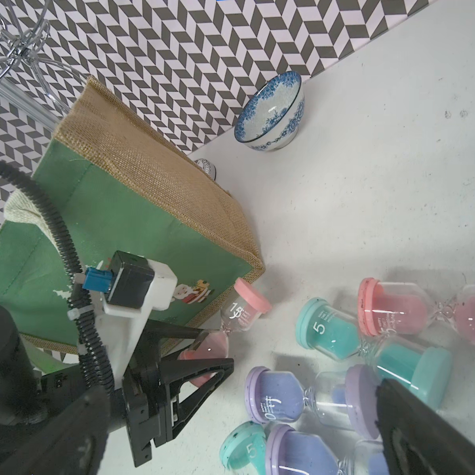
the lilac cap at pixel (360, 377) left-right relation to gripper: right
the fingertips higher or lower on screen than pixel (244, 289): lower
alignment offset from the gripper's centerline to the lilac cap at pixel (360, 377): right by 3.5 inches, down by 2.5 inches
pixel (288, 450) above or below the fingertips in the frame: below
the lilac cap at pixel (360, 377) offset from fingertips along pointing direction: 2.4 inches
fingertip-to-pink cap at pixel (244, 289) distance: 7.0 inches
